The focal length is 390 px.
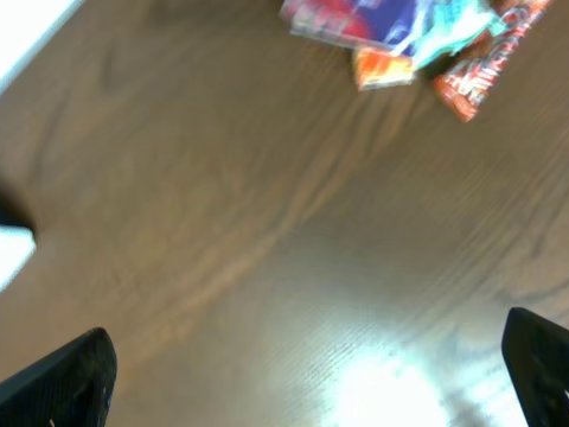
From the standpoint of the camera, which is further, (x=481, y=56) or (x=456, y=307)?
(x=456, y=307)

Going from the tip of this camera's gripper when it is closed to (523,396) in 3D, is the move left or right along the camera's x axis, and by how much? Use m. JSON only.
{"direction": "right", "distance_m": 0.052}

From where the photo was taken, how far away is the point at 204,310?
418 millimetres

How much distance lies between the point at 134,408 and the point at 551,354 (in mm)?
463

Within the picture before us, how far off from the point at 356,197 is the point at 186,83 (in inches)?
8.60

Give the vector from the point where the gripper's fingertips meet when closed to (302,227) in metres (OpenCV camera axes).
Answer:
(0.016, -0.020, 0.305)

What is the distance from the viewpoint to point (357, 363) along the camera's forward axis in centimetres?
39.4

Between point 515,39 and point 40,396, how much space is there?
41.2cm

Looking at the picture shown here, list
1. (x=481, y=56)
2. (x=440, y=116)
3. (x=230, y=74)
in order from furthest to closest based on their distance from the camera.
(x=230, y=74)
(x=440, y=116)
(x=481, y=56)

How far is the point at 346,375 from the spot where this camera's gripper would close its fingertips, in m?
0.335

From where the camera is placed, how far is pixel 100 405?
91mm

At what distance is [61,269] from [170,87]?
24.1 centimetres

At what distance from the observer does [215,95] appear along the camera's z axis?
0.412 m

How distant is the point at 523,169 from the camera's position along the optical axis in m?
0.365

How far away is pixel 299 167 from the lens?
1.308 feet

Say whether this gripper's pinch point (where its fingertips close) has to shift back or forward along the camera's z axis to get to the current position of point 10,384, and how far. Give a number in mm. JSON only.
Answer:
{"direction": "back", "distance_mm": 26}

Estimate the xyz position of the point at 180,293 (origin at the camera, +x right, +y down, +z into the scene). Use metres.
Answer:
(-0.112, 0.087, 0.422)

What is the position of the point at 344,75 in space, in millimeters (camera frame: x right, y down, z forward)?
(61, -141, 389)

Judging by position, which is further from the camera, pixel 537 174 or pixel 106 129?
pixel 106 129

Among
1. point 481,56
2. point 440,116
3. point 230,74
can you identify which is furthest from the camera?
point 230,74

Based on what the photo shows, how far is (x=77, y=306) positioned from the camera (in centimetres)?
44.2

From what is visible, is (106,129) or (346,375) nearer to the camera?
(346,375)

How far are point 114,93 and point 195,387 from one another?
0.335 m

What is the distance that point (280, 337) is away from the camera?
0.406 metres

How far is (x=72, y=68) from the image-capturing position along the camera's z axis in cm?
43.7

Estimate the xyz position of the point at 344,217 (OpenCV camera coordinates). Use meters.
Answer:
(0.062, 0.004, 0.392)

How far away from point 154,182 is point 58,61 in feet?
0.590
